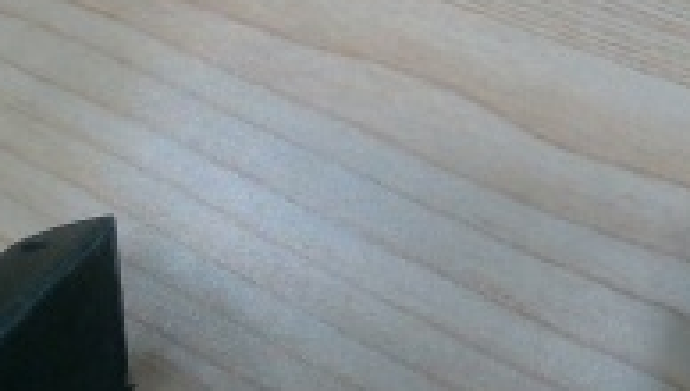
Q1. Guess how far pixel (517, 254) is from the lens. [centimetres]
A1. 10.9 centimetres

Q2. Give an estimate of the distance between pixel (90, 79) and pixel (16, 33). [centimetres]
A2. 1.8 centimetres

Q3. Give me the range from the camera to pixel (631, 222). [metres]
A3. 0.111 metres

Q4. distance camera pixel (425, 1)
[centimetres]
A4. 13.3 centimetres

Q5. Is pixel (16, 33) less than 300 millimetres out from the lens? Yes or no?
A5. yes

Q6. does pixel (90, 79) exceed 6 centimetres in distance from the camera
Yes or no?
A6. yes

